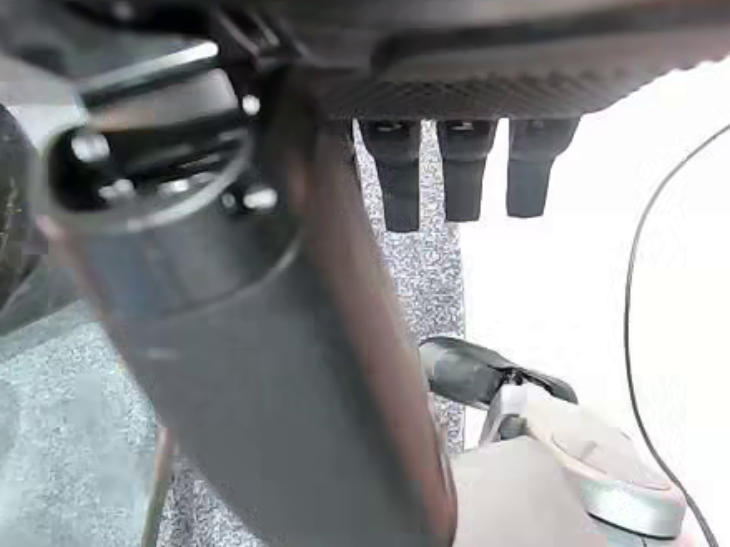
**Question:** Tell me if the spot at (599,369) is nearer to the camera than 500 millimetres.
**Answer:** No.

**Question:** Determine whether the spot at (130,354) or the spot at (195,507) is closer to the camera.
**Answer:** Going with the spot at (130,354).

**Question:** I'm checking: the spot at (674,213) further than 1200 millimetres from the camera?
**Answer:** No.

